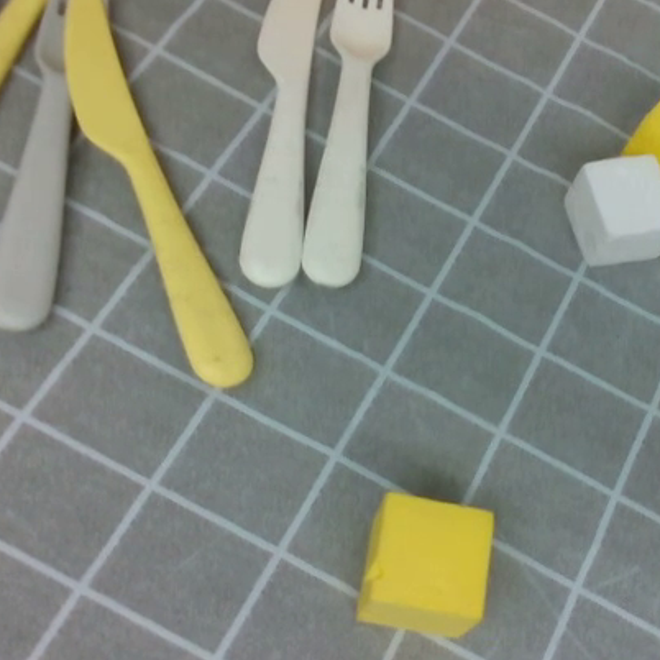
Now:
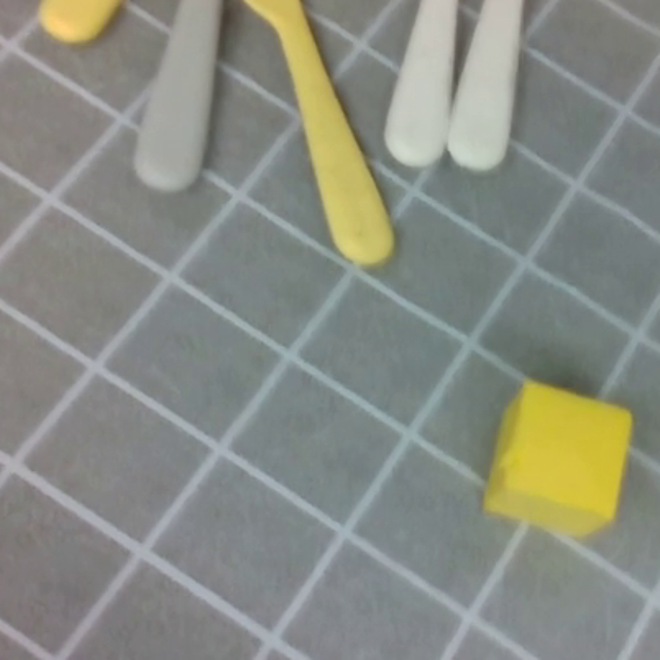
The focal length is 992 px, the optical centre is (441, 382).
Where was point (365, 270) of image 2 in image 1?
[226, 392]
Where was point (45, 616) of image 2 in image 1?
out of view
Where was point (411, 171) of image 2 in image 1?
[267, 292]
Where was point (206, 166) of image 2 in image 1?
[57, 303]
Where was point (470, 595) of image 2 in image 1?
out of view
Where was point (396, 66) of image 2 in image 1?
[248, 192]
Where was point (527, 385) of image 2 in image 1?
[390, 494]
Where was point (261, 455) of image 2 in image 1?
[126, 590]
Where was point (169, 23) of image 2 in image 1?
[16, 165]
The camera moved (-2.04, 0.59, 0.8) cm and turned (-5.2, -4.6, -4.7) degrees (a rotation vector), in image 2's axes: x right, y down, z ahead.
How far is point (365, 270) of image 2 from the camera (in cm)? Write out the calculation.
Same point in image 1: (226, 392)
Lens distortion: small
With the camera's turn undone = (226, 392) rotated by (5.2, 4.6, 4.7) degrees = (311, 288)
Shift in x = 311 - 365 = -54 px
Pixels from centre = 311 - 441 = -130 px
Depth = (focal length * move right - pixels from centre * move ahead) / shift = (992 * (-2.04) - (-130) * 0.8) / (-54) = (-2023.68 - (-104)) / (-54) = -1919.68 / (-54) = 35.5 cm
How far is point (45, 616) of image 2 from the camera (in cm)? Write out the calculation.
Same point in image 1: out of view, so can't triangulate
Depth by eye ~ 30.4 cm
